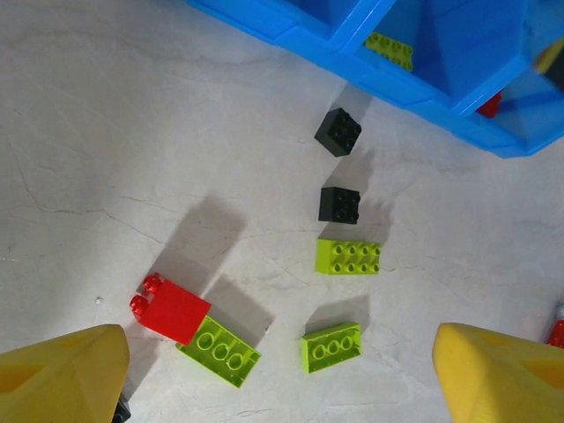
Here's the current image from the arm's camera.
Between saying the red studded lego at (x=167, y=308) is on the photo's right and saying it is on the photo's left, which is the mistake, the first or the second? Format: JSON

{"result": "the first"}

Pushed sideways the long way to the frame's border, which border does the red studded lego at (x=167, y=308) hit, left or right? Format: JSON

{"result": "right"}

